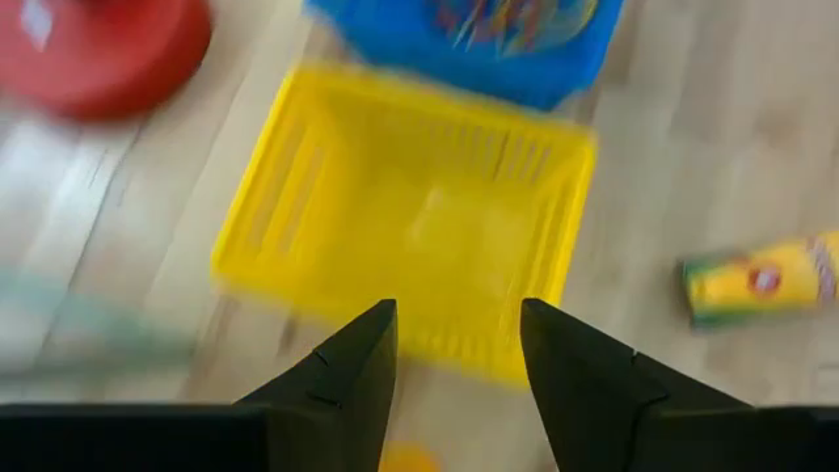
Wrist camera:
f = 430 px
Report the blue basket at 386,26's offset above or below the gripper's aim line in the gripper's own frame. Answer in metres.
Up by 0.083 metres
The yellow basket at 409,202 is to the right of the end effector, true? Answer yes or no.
No
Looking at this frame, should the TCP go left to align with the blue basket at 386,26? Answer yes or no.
Yes
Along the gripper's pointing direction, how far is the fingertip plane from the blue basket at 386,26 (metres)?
Approx. 0.136 metres
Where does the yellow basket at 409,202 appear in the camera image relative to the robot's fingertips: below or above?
Above
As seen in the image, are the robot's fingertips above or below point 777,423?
Above
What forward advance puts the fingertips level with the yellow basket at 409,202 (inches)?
Approx. 5.5 inches
